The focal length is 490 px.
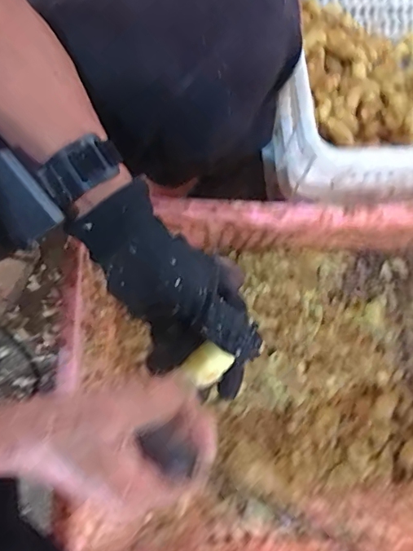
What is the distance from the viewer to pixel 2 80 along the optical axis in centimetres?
32.8

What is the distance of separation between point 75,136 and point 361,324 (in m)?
0.554

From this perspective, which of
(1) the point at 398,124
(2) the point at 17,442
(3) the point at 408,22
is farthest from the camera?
(3) the point at 408,22

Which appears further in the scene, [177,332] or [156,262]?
[177,332]

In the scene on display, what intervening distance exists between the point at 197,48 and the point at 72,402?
0.261m

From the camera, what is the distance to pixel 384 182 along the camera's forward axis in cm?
61.0

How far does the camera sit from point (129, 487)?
31.3 centimetres

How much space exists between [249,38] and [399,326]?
21.55 inches

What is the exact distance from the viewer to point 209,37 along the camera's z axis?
1.137 feet

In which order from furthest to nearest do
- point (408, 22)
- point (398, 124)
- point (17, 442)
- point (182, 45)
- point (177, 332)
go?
point (408, 22) → point (398, 124) → point (177, 332) → point (182, 45) → point (17, 442)

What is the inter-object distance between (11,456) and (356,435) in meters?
0.519

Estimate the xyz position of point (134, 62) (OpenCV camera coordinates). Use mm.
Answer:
(-55, -164, 358)

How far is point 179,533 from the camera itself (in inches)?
22.15

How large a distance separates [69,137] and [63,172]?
2.6 centimetres

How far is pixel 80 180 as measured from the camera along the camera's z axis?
342mm

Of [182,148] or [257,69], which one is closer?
[257,69]

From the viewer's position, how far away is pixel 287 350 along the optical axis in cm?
68.4

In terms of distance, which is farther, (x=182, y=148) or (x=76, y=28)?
(x=182, y=148)

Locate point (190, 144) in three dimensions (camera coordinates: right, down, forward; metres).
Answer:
(-0.015, -0.119, 0.431)

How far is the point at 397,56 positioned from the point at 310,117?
410mm

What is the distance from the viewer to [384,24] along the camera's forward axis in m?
0.777

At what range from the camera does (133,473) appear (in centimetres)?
31.6

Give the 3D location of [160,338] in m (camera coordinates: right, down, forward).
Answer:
(-0.038, 0.049, 0.421)
